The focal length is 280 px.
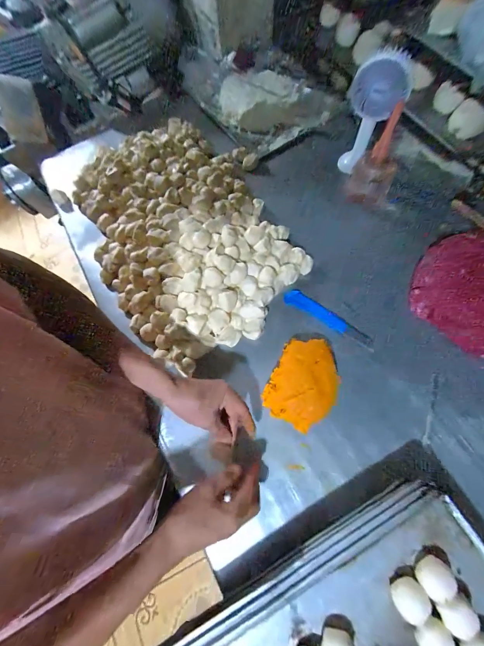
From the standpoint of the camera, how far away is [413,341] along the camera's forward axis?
51.6 centimetres

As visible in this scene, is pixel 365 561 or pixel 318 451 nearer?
pixel 365 561

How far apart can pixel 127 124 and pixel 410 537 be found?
1.234 meters

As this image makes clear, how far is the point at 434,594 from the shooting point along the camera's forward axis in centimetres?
32.3

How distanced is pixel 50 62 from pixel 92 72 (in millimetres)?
108

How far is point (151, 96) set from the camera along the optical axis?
884 mm

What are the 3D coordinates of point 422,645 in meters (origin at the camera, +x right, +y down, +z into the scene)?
(0.203, 0.364, 0.310)

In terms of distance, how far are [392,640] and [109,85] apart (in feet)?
4.437

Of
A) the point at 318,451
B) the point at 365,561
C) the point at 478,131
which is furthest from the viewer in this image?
the point at 478,131

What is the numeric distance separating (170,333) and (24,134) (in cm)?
83.2

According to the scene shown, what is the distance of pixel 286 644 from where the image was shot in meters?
0.336

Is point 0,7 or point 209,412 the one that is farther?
point 0,7

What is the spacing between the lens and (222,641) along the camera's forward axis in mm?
339

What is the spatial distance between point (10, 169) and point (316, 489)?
1.317 metres

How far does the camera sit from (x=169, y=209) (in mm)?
607

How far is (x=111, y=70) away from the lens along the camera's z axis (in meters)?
0.861

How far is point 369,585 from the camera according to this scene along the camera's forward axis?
0.350 metres

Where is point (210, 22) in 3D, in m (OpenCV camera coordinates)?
(-0.099, -0.944, 0.864)

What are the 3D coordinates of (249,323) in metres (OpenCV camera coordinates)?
(0.015, 0.001, 0.558)

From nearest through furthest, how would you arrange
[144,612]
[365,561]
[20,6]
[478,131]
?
[365,561] → [478,131] → [20,6] → [144,612]

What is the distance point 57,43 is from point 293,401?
1128mm

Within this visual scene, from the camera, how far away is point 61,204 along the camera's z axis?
2.364 feet

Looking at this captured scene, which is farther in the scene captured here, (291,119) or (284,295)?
(291,119)
